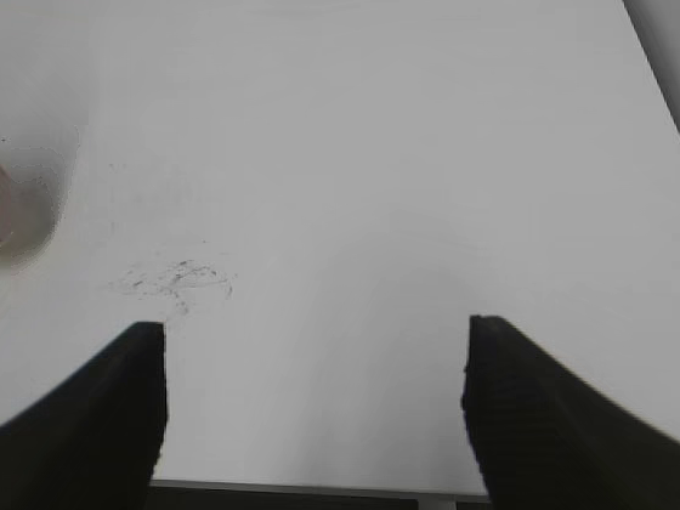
The spot at [166, 458] is at a depth of 34.0 centimeters.
The camera is separated from the spot at [672, 105] by 53.5 centimeters.
In this image, the depth of the spot at [283, 214] is roughly 43.9 centimeters.
